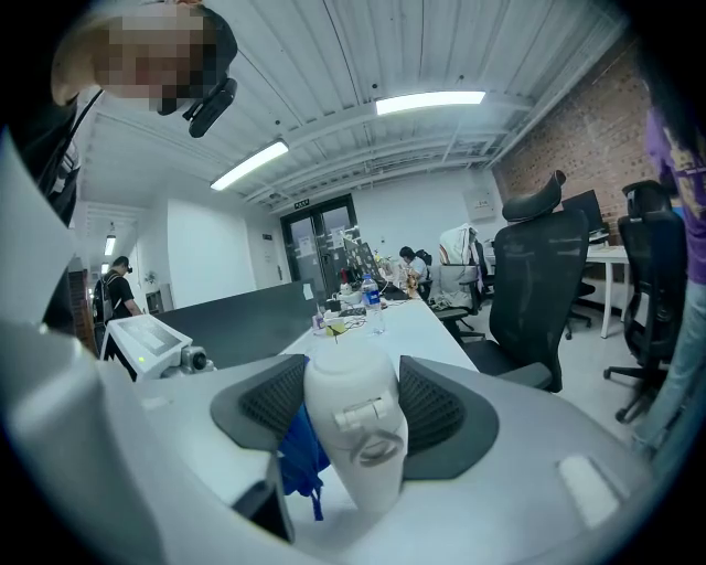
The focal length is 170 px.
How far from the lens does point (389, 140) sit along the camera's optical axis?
6.899 ft

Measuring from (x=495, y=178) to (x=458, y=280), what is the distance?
2849 mm

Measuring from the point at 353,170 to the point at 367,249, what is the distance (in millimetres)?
2617

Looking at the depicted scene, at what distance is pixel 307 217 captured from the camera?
3888mm

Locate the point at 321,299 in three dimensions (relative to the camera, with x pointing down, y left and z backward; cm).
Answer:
(55.4, 75.1, -392.8)

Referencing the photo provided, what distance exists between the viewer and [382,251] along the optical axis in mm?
3350

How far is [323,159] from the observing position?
239.0 centimetres

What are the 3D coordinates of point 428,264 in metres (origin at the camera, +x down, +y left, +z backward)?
(-0.183, -1.141, -2.398)

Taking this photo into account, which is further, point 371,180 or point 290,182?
point 371,180

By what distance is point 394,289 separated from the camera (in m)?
1.069

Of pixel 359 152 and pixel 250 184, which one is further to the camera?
pixel 250 184

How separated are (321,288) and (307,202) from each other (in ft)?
6.419

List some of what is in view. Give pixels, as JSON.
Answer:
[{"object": "white drink container", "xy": [351, 424]}]

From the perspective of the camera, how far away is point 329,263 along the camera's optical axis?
3861mm

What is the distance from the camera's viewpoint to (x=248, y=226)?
283.1 cm

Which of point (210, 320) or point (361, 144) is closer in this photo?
point (210, 320)

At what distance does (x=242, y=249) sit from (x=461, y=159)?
4.320 m

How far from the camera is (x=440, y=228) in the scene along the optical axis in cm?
297.9
